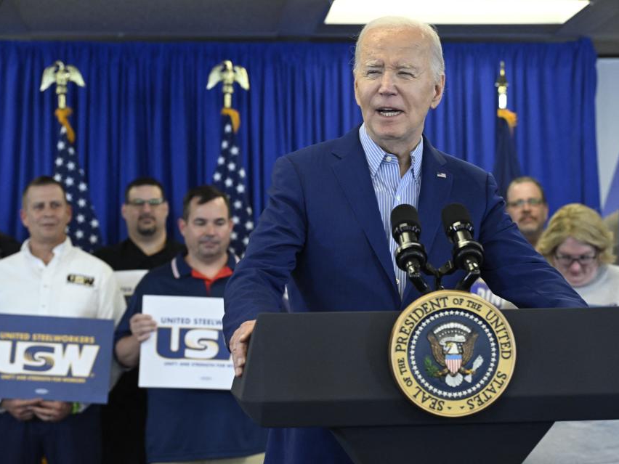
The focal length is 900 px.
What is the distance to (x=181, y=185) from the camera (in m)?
6.91

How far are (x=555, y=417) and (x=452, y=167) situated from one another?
681mm

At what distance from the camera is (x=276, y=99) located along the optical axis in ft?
23.4

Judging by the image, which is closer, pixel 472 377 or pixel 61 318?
pixel 472 377

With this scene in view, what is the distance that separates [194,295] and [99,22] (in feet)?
10.9

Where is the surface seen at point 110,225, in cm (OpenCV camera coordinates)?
(-151, -5, 684)

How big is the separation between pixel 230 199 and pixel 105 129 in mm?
1208

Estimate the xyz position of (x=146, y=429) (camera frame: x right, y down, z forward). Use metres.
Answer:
(-0.78, 0.95, 4.31)

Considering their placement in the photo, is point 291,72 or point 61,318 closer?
point 61,318

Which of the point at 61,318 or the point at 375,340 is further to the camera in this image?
the point at 61,318

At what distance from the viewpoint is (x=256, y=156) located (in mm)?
7015

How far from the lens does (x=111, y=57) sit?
704 cm

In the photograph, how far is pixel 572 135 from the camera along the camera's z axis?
7165mm

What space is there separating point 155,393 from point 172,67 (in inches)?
135

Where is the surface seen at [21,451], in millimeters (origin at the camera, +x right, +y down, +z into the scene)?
(-1407, 1071, 4412)

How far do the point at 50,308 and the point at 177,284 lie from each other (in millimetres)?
671

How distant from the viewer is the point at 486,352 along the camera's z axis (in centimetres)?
135

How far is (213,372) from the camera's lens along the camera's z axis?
13.9ft

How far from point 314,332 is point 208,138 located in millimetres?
5737

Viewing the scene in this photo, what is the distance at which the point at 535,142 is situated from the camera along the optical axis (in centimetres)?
714

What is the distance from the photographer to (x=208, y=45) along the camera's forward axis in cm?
712

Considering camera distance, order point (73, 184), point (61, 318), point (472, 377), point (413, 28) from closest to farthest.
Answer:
point (472, 377) < point (413, 28) < point (61, 318) < point (73, 184)

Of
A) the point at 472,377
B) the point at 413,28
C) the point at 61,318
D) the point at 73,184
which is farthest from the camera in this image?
the point at 73,184
